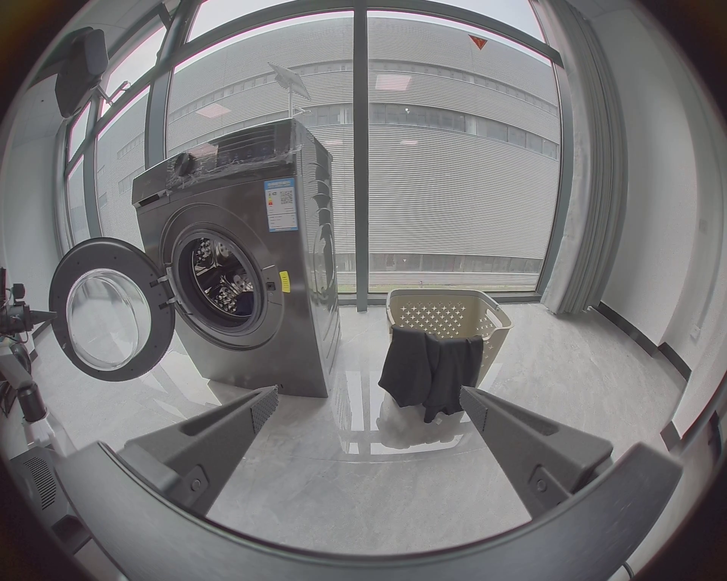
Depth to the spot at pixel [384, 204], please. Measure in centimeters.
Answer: roughly 109.7 cm
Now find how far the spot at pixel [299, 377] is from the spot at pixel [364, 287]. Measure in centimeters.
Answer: roughly 67.6 cm
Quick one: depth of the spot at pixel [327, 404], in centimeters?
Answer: roughly 64.8 cm
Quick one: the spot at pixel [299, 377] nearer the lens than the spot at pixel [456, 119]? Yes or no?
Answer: yes
